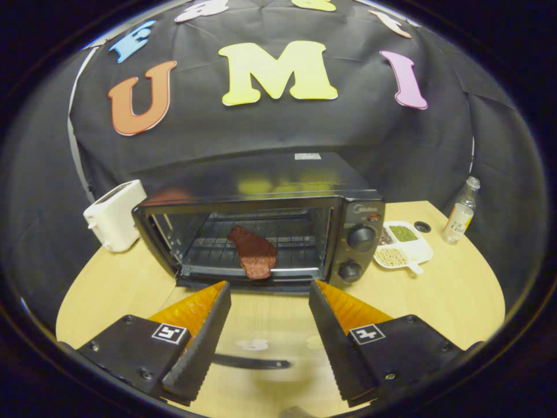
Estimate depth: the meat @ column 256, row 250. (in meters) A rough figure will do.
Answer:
It's about 0.30 m away.
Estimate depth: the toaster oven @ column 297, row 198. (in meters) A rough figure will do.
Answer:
It's about 0.19 m away.
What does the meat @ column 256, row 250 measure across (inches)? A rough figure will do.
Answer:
2 in
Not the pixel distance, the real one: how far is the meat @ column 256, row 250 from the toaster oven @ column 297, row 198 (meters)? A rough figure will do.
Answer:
About 0.15 m.
